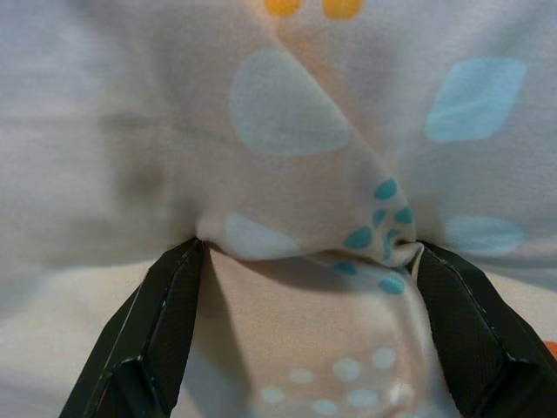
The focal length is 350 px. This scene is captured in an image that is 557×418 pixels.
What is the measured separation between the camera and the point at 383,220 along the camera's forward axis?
9.0 cm

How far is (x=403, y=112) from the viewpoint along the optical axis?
7.3 cm

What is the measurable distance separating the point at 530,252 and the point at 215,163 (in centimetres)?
8.5

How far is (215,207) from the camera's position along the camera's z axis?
0.089 m

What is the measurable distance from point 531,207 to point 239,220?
75mm

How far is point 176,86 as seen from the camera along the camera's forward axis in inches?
2.72

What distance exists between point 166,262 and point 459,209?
8.7 centimetres

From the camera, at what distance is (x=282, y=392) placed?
0.333ft

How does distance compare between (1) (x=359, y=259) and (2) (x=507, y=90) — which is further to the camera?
(1) (x=359, y=259)

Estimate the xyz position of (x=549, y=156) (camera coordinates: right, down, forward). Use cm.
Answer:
(5.8, -1.0, 7.5)

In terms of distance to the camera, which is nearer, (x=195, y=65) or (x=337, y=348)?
(x=195, y=65)

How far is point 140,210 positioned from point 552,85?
9.7 centimetres

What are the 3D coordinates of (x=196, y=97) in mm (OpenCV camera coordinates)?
(-16, -21, 69)

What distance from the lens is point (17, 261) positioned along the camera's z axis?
0.363 feet

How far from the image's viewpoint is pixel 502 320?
73 millimetres

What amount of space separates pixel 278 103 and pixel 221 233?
0.040 metres

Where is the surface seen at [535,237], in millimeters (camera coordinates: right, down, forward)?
(66, 8, 90)

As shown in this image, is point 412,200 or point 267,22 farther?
point 412,200

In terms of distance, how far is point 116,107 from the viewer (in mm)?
76

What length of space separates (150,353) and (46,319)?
0.205 feet

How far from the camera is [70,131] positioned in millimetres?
79
